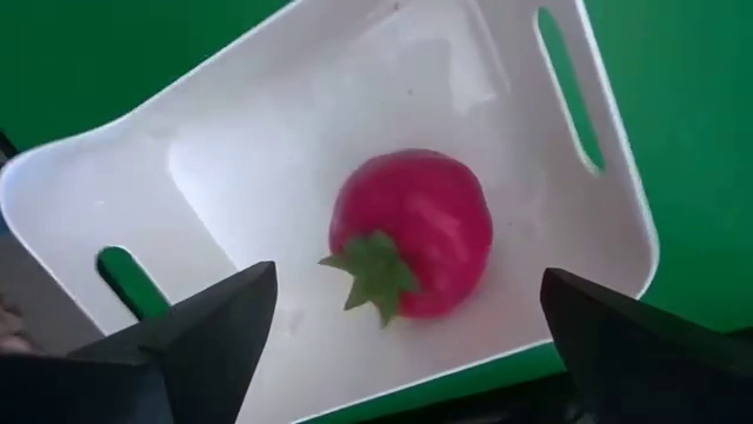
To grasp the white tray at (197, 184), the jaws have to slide left.
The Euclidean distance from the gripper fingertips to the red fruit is 1.6 inches.
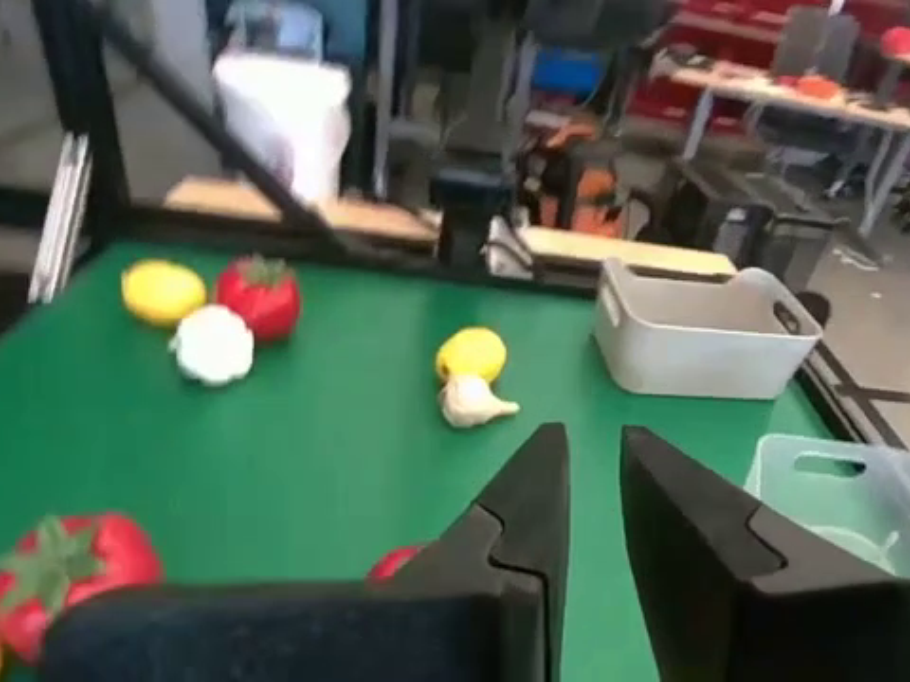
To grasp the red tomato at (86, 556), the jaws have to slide left.
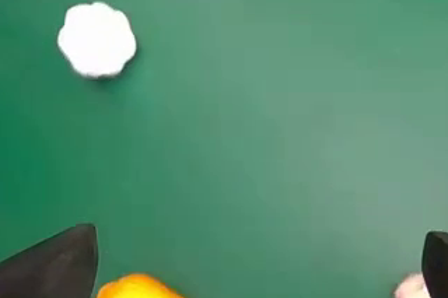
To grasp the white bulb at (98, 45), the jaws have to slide left.
